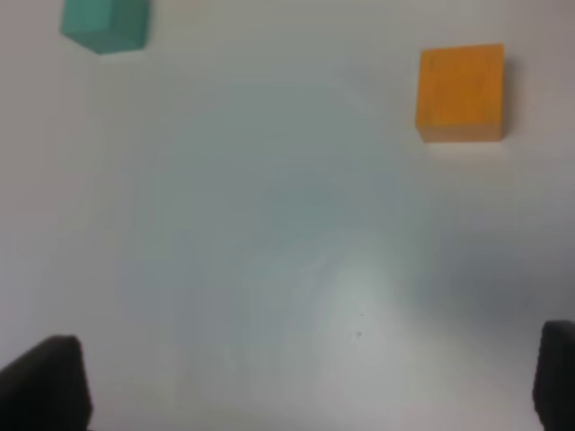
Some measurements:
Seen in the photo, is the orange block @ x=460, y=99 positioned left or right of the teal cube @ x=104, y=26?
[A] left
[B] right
B
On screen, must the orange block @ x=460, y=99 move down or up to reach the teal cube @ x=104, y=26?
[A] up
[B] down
A
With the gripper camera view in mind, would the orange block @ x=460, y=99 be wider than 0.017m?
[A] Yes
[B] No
A
